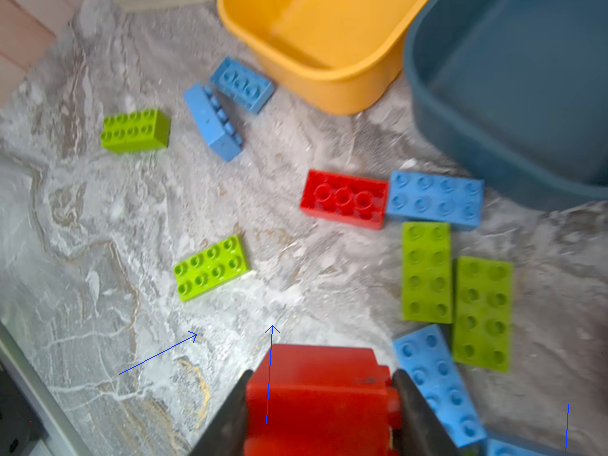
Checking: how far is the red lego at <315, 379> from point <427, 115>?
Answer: ~17.0 cm
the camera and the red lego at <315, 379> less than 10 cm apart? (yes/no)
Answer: yes
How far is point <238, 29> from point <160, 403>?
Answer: ~28.6 cm
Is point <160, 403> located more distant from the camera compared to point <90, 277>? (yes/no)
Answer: no
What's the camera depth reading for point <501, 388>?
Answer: ~18.1 cm
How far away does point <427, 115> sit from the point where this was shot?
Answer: ~18.3 cm
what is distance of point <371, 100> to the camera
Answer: ~23.1 cm
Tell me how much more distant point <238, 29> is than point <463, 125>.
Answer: ~6.4 cm
